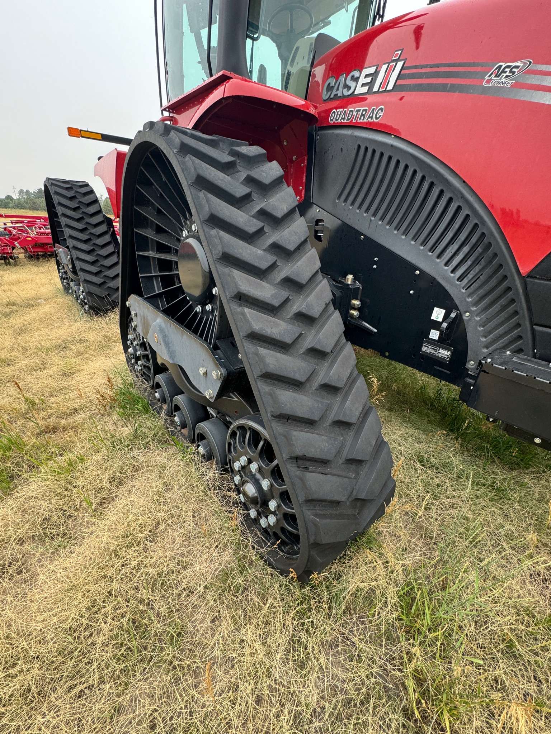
how wide is the black side panel located at (427, 228), more than 0.3 m? Reply YES or NO.
Answer:
YES
What depth does the camera see the rubber track located at (288, 339) at? (in meters)
Answer:
1.45
Need depth of the black side panel located at (427, 228) from the camera. (in meters)
Answer:
1.85
What depth would a depth sensor at the camera report for the case ih logo located at (365, 79)? (in meters)
Answer:
1.93
Distance from the case ih logo located at (365, 79) to the black side panel located at (427, 228)? (in meters)
Answer:
0.75
